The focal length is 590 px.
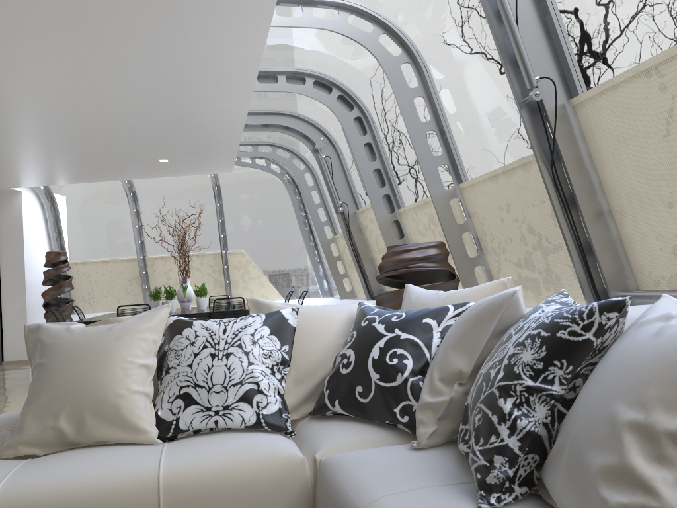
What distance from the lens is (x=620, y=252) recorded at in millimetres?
3285

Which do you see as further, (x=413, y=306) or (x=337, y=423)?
(x=413, y=306)

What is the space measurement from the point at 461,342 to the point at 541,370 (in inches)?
17.6

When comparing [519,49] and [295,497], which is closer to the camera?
[295,497]

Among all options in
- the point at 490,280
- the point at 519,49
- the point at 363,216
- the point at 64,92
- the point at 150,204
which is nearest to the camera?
the point at 519,49

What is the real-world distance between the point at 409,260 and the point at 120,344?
6.94 feet

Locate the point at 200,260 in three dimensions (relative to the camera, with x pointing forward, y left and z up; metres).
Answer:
(11.06, 2.60, -0.13)

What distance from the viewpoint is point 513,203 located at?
13.6 feet

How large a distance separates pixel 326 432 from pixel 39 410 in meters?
1.01

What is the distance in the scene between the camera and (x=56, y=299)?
9.89 metres

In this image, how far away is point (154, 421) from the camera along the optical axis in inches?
82.7

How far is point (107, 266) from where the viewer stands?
11075 millimetres

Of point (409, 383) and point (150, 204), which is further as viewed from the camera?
point (150, 204)

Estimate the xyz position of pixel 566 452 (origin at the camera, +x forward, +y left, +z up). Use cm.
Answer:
(115, -45, -39)

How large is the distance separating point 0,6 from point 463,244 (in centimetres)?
369

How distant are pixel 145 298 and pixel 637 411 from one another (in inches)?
429

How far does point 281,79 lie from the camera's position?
6.14 m

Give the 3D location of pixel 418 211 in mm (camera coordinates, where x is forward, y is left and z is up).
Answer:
(5791, -787, 415)

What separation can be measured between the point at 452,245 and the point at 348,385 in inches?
112

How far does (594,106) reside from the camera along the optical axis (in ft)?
10.1

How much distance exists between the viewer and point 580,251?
3306 mm

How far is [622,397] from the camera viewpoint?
1.04 meters

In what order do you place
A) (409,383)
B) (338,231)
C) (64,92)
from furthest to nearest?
(338,231) → (64,92) → (409,383)
